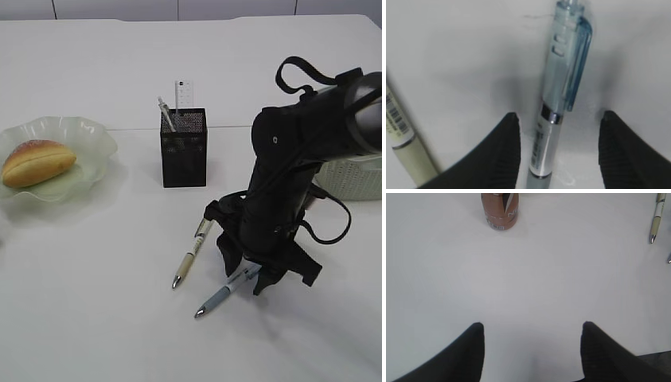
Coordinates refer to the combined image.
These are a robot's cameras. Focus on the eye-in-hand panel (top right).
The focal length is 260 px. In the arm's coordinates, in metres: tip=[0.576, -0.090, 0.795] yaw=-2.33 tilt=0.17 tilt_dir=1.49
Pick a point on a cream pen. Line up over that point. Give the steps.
Cream pen: at (402, 144)
Spot straight below the gripper: (557, 119)
Gap right in the image ≈ -0.075 m
Gap up in the image ≈ -0.017 m
Image right, in the arm's axes = (cos(yaw), sin(yaw)) = (cos(-2.33), sin(-2.33)) = (-0.688, -0.725)
Image up, in the arm's axes = (-sin(yaw), cos(yaw)) = (0.725, -0.688)
Move = gap right · image right + gap up · image up = -0.075 · (-0.688, -0.725) + (-0.017) · (0.725, -0.688) = (0.039, 0.066) m
Goal = tip + move = (0.576, -0.090) + (0.039, 0.066) = (0.615, -0.024) m
Length of the move = √(0.039² + 0.066²) = 0.077 m
Lined up already (within 0.02 m)? 0.077 ≥ 0.02, so no
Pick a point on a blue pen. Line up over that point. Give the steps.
Blue pen: at (559, 91)
Spot straight below the gripper: (557, 119)
Gap right in the image ≈ 0.001 m
Gap up in the image ≈ 0.016 m
Image right, in the arm's axes = (cos(yaw), sin(yaw)) = (cos(-2.33), sin(-2.33)) = (-0.688, -0.725)
Image up, in the arm's axes = (-sin(yaw), cos(yaw)) = (0.725, -0.688)
Move = gap right · image right + gap up · image up = 0.001 · (-0.688, -0.725) + 0.016 · (0.725, -0.688) = (0.011, -0.012) m
Goal = tip + move = (0.576, -0.090) + (0.011, -0.012) = (0.587, -0.102) m
Length of the move = √(0.011² + (-0.012)²) = 0.016 m
Lined up already (within 0.02 m)? 0.016 < 0.02, so yes
